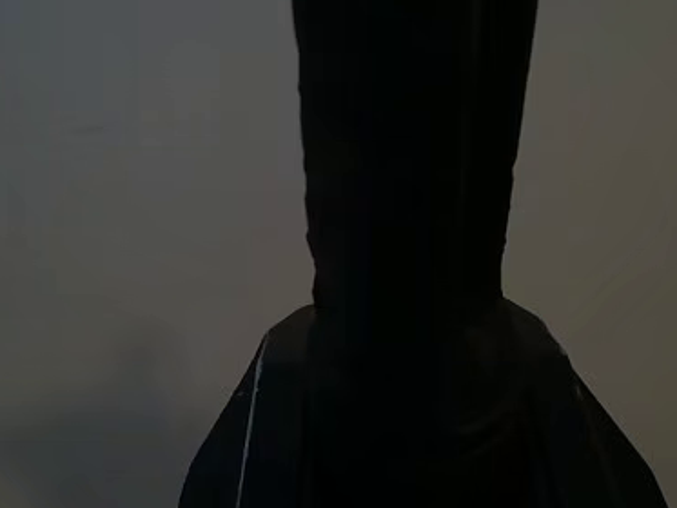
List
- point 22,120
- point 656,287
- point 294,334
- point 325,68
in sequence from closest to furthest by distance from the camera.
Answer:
point 325,68
point 294,334
point 22,120
point 656,287

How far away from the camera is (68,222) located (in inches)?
11.83

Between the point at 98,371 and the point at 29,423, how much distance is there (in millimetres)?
52

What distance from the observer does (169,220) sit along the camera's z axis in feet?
0.992

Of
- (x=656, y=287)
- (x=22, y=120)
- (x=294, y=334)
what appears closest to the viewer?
(x=294, y=334)

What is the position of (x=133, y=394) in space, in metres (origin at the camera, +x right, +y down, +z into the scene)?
(-0.099, 0.067, 0.363)

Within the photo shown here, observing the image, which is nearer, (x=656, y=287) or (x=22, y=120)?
(x=22, y=120)

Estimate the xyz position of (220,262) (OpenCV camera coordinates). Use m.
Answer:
(-0.050, 0.003, 0.317)

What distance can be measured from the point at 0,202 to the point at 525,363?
266 millimetres

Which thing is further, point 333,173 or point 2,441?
point 2,441

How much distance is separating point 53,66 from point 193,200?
0.243 ft

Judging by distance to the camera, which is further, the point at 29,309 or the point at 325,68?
the point at 29,309

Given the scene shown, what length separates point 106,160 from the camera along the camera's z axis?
0.931 ft

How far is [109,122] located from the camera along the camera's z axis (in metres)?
0.273

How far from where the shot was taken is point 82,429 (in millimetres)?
376

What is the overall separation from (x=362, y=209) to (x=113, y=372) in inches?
12.54

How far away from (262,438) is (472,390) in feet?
0.067

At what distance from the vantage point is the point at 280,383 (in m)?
0.078

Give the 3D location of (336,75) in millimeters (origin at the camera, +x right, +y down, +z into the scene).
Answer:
(0, -14, 57)

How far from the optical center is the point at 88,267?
0.315m

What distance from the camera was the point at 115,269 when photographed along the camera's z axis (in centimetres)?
31.7

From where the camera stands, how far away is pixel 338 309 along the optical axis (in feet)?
0.222
